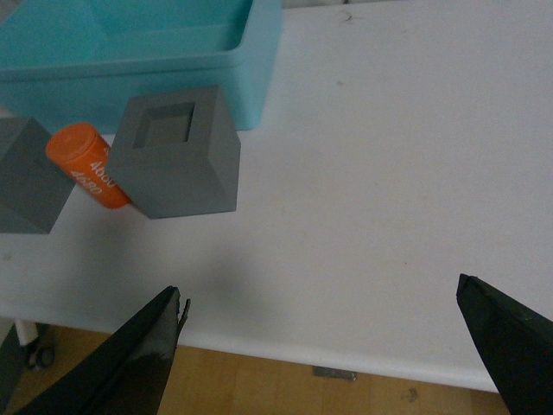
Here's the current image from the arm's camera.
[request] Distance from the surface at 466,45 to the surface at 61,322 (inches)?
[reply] 21.1
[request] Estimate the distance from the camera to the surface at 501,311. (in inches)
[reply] 3.2
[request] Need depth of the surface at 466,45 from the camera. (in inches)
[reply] 16.5
